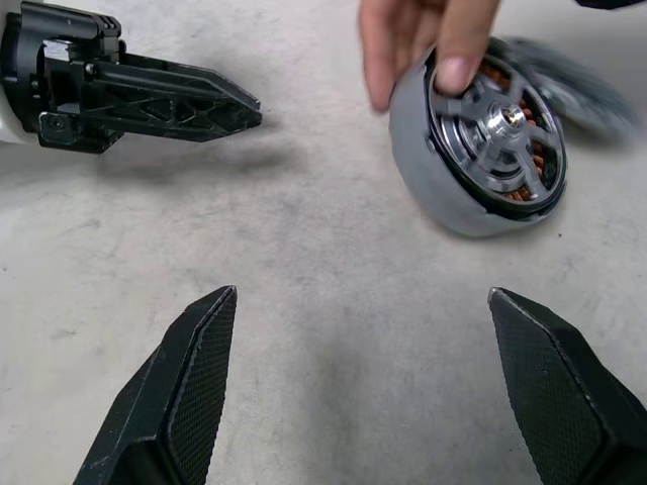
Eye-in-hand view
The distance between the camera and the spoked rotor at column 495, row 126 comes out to 17.1 centimetres.
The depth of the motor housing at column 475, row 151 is 16.8 centimetres.
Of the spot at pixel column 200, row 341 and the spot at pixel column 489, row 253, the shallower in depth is the spot at pixel column 200, row 341.
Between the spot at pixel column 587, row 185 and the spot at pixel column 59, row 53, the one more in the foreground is the spot at pixel column 59, row 53.
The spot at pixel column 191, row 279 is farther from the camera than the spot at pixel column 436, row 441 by 4.3 centimetres.
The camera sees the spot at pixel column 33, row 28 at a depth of 15.7 centimetres.
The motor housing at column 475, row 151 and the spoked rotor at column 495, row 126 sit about 1.5 centimetres from each other.
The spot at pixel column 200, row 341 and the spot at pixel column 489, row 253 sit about 15.4 centimetres from each other.
